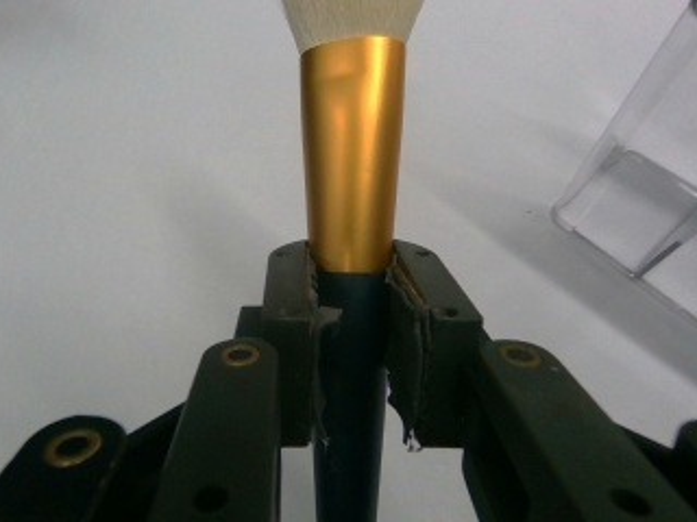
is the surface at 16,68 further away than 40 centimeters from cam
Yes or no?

No.

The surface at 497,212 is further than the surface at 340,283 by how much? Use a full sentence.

The additional distance from the camera to the surface at 497,212, beyond the surface at 340,283, is 12.8 centimeters.

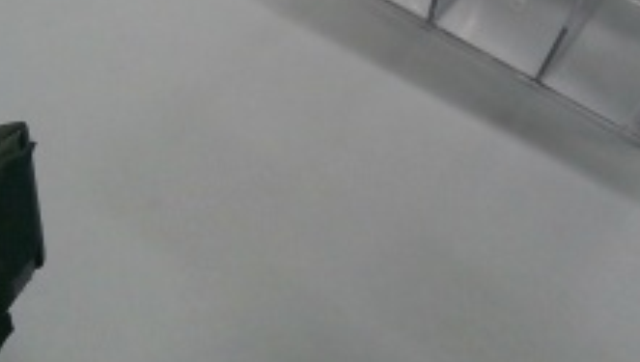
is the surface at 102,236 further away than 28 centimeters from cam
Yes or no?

No.

